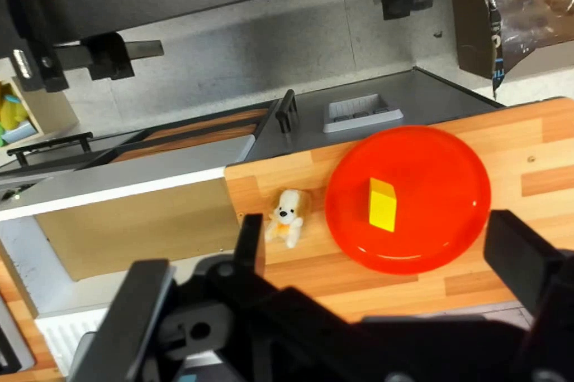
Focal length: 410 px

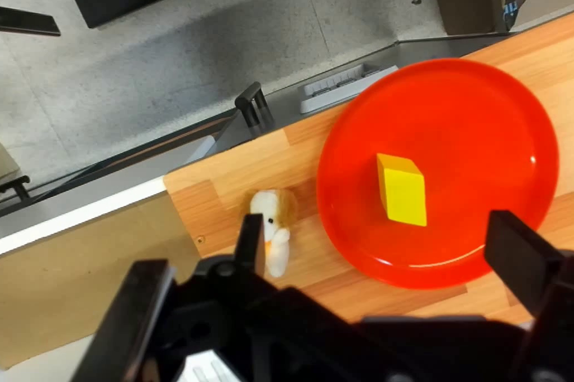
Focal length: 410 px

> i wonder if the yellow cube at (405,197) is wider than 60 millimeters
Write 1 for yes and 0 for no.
0
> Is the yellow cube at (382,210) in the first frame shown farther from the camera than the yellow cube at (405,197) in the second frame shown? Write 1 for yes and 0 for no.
1
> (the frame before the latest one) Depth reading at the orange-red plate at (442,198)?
466 millimeters
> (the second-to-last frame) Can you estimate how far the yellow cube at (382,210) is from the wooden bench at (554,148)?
197 millimeters
